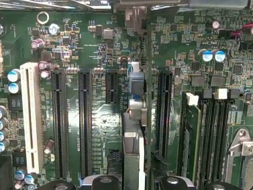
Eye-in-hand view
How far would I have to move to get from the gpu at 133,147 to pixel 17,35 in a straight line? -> Around 4.9 inches
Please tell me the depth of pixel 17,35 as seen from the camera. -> Around 7.6 inches
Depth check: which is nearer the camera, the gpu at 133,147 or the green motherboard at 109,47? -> The gpu
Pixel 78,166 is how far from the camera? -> Around 8.7 inches
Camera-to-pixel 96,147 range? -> Around 8.6 inches
